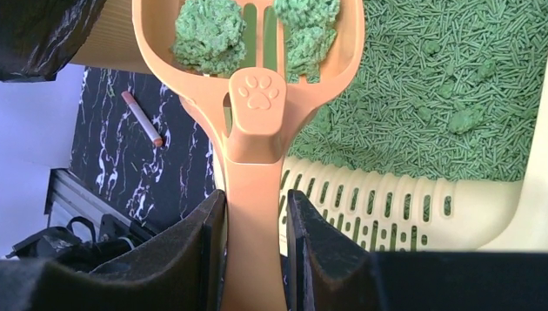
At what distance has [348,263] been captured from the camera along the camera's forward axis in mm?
77

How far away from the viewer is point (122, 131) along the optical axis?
0.600 meters

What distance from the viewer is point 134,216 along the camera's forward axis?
57.2cm

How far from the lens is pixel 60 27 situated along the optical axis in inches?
9.80

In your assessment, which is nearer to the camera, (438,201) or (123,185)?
(438,201)

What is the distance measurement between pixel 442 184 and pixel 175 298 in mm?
204

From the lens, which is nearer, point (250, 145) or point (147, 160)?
point (250, 145)

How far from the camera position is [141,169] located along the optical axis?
563 mm

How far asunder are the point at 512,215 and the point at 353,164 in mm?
152

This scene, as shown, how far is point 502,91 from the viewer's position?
262 mm

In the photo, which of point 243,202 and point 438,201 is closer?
point 243,202

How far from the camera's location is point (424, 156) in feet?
0.977

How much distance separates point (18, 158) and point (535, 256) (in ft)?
2.706

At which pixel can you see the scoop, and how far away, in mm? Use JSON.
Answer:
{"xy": [258, 107], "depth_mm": 123}

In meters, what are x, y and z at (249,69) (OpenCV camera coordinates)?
(-0.008, -0.029, 0.128)

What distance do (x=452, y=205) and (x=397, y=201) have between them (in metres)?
0.033

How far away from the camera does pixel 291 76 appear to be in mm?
182

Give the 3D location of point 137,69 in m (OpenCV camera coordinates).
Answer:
(-0.150, -0.095, 0.415)
